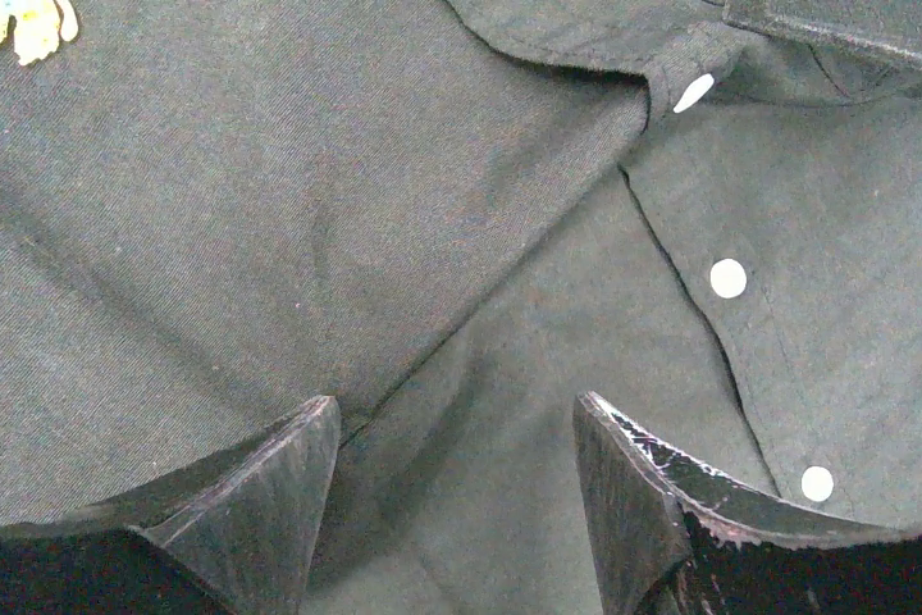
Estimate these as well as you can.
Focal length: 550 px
Q: How far laterally do the gripper fingers have to travel to be aligned with the tiny golden maple-leaf-shaped metal brooch in mm?
A: 87 left
Q: Would a 20 mm advance of the TCP along its approach vector fall short of the tiny golden maple-leaf-shaped metal brooch? Write 1 for yes and 0 for no.
A: 1
